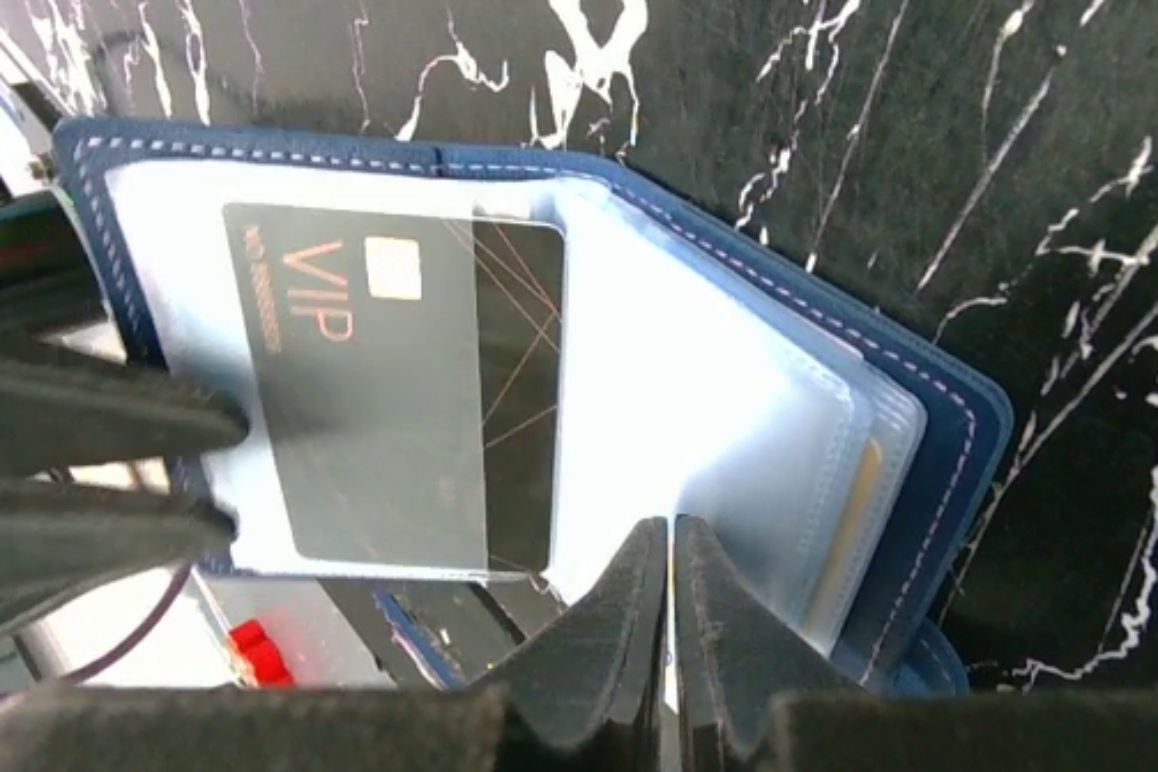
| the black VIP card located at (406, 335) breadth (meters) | 0.053 |
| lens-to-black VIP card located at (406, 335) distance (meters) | 0.157 |
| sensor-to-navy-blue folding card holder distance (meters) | 0.115 |
